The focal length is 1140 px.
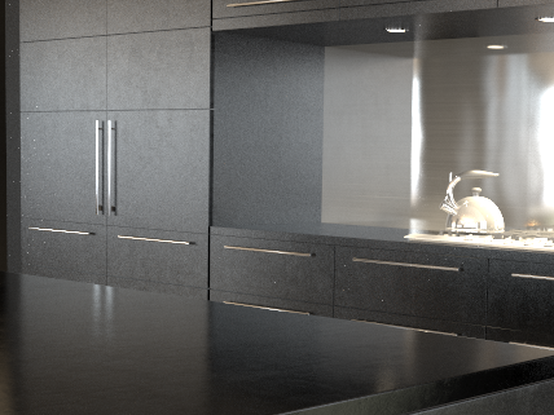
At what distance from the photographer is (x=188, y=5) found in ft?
16.3

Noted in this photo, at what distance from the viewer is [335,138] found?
17.4 feet

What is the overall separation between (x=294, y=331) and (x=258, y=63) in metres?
3.51

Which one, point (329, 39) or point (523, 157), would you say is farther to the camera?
point (329, 39)

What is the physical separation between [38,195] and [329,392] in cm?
475

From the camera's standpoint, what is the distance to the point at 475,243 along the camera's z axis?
404 centimetres

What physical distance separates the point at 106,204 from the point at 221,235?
80cm

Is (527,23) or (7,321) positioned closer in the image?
(7,321)

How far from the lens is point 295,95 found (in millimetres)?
5237

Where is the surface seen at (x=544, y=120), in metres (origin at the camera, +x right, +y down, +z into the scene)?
(1.07, -0.35, 4.52)

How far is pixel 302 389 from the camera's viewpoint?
1.22 metres

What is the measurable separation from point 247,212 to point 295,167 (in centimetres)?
36

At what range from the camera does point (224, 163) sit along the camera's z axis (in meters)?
4.95

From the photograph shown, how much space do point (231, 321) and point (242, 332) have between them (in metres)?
0.12

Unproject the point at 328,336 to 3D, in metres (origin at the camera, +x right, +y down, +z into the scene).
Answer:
(0.07, 0.18, 1.60)

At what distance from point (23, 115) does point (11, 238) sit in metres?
0.64

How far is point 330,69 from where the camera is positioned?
533 cm

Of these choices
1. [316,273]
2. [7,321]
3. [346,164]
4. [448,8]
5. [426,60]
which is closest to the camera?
[7,321]

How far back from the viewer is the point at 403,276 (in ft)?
13.6

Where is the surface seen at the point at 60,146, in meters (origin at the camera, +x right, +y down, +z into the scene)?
(-1.04, -0.29, 5.66)

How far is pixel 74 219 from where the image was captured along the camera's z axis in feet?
18.3

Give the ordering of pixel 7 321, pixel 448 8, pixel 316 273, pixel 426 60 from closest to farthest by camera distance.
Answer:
pixel 7 321 < pixel 448 8 < pixel 316 273 < pixel 426 60
